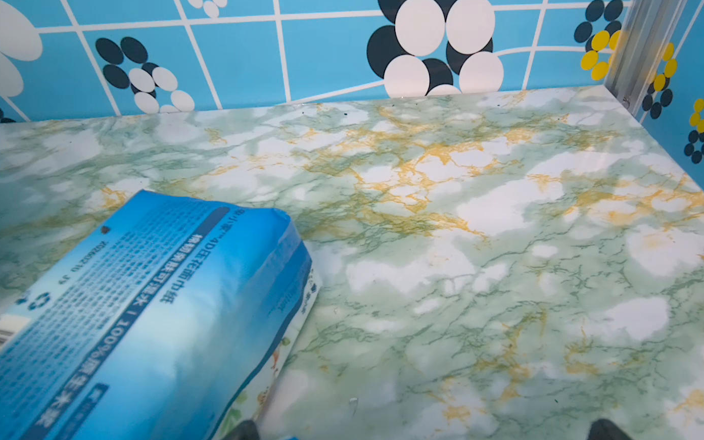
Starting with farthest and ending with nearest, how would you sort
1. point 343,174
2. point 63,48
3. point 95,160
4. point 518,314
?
point 63,48 > point 95,160 > point 343,174 > point 518,314

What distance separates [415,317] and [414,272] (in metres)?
0.033

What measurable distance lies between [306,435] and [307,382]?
0.025 meters

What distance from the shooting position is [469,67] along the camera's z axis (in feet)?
1.363

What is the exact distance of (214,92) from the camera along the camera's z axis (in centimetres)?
45.6

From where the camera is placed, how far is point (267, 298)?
6.50 inches

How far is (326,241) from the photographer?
252 millimetres

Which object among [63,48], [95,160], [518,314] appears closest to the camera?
[518,314]

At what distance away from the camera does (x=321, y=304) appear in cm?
21.4

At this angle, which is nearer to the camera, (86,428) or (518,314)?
(86,428)

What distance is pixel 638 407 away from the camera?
140 millimetres

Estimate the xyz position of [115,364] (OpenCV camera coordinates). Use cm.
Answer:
(-7.8, 4.6, 12.9)

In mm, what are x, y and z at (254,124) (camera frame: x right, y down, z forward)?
(-96, -92, 389)

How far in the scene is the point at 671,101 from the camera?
1.100 feet

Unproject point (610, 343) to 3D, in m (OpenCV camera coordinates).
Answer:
(0.145, 0.065, 0.163)

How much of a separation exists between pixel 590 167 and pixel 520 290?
0.491 ft

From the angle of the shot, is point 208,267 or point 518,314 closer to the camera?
point 208,267

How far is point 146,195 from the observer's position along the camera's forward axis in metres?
0.194

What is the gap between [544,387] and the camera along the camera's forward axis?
0.511 ft

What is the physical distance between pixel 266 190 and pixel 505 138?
225mm

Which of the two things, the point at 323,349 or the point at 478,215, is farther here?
the point at 478,215

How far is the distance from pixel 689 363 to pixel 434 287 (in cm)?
14.5

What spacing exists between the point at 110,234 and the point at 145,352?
0.225 ft
